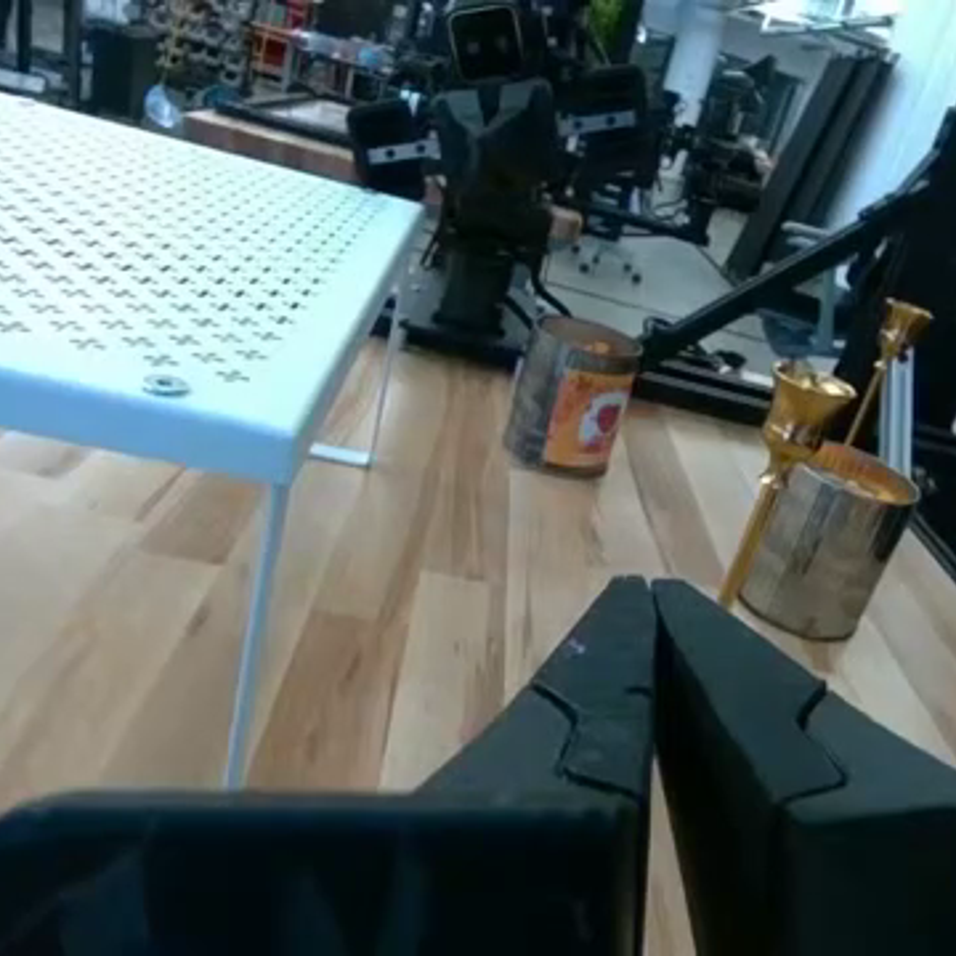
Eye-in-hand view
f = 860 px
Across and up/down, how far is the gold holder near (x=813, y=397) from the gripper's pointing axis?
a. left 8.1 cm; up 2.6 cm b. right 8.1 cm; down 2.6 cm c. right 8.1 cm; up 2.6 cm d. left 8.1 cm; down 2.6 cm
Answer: b
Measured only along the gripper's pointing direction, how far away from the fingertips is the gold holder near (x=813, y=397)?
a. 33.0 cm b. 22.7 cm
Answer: b
